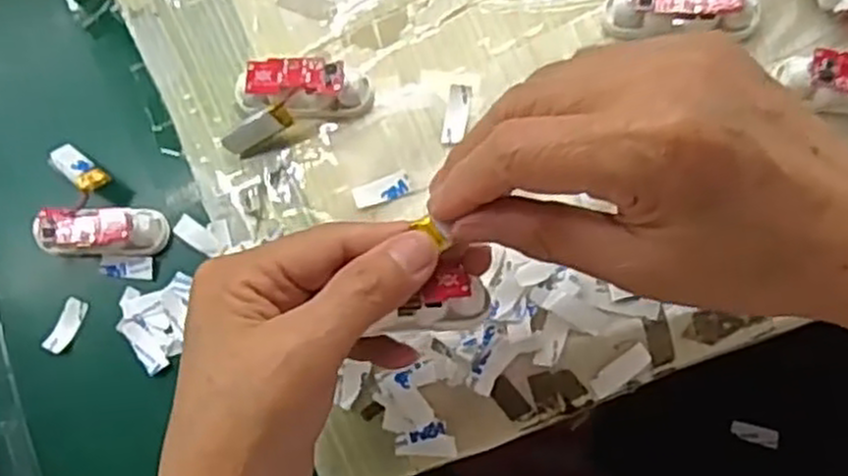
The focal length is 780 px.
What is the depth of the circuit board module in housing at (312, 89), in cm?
35.2
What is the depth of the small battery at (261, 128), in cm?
35.3
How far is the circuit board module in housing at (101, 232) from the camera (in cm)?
36.1
